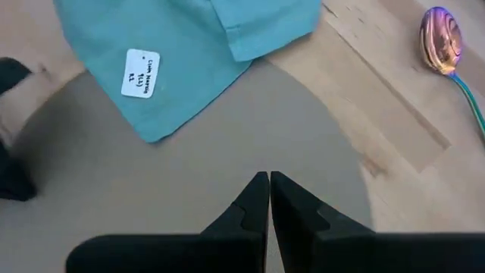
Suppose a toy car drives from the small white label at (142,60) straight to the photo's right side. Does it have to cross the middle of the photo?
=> yes
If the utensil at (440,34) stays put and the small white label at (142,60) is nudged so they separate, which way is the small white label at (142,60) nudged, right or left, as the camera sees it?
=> left
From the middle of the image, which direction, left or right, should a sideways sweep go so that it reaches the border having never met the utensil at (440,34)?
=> left
